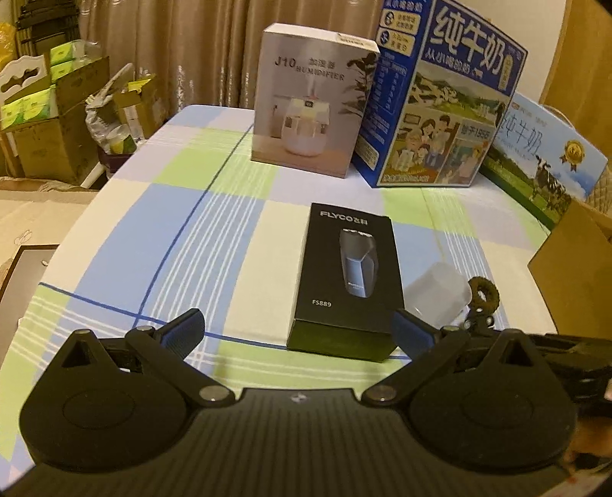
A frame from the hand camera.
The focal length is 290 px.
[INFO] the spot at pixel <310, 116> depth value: 12.7 in
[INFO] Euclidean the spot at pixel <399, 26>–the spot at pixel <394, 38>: 0.7 in
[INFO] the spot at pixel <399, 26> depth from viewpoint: 9.8 in
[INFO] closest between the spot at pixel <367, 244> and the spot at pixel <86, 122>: the spot at pixel <367, 244>
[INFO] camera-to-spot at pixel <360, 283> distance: 8.0 in
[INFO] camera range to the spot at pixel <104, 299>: 7.9 in
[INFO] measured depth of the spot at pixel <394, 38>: 10.4 in
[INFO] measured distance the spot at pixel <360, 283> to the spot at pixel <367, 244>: 1.7 in
